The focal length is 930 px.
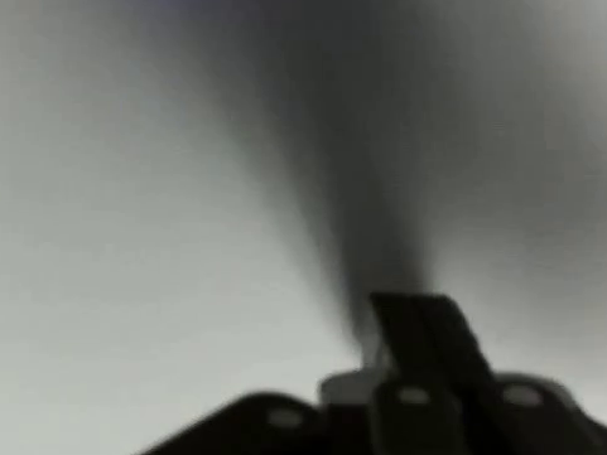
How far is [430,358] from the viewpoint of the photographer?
5.59 inches

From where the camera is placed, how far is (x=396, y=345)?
146mm

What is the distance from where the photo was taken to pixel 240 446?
111mm

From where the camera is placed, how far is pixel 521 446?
117 millimetres

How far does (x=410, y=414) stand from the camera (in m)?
0.122
